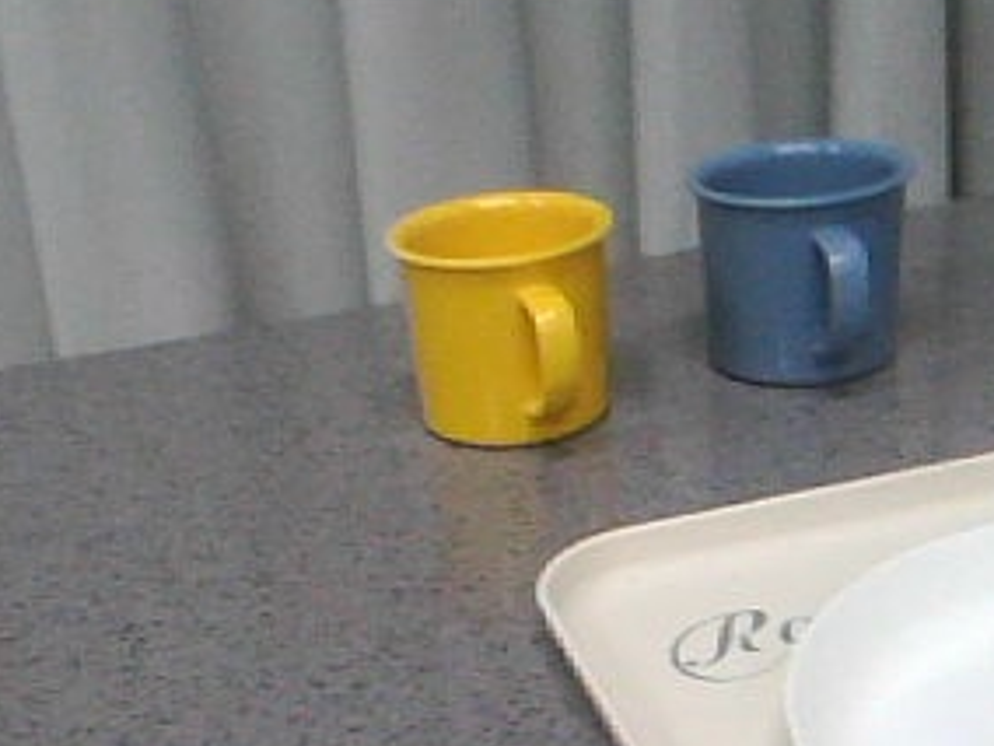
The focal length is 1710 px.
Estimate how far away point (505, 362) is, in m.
0.579
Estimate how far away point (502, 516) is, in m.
0.547
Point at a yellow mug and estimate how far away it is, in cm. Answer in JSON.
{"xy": [505, 267], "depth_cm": 55.8}
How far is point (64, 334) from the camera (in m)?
0.733
